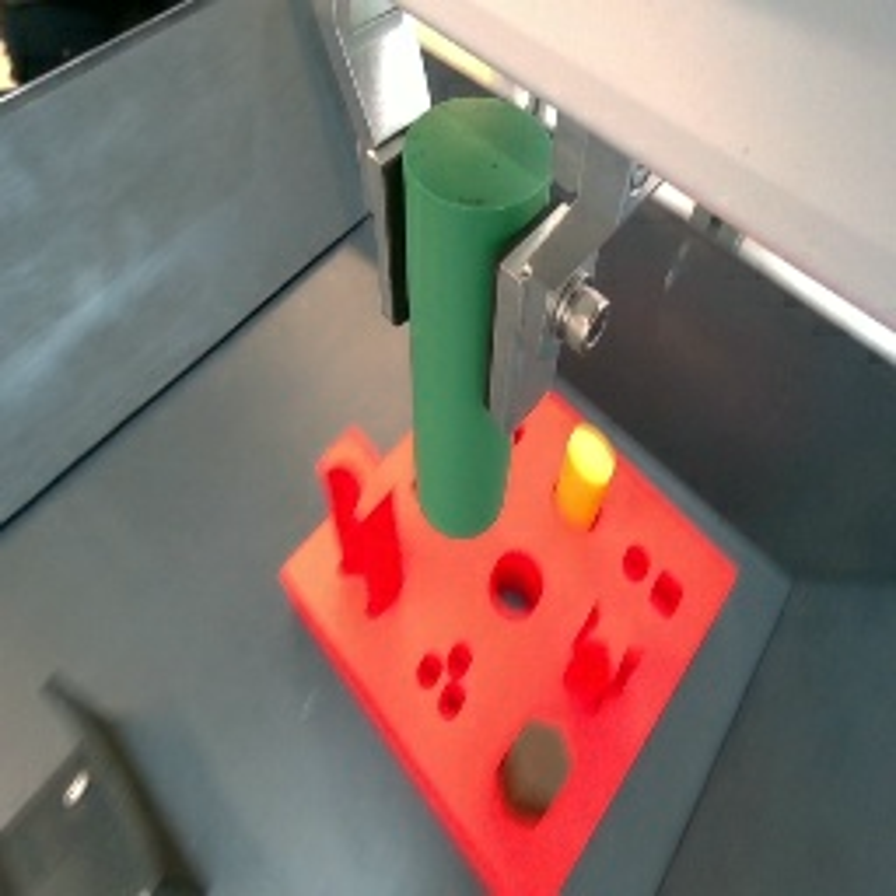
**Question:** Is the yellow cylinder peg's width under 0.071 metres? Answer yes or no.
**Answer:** yes

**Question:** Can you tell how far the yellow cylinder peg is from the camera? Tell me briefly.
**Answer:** Approximately 0.364 metres.

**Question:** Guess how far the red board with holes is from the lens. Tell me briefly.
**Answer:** Close to 0.361 metres.

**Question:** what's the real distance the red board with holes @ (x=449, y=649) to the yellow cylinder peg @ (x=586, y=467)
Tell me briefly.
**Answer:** ~0.128 metres

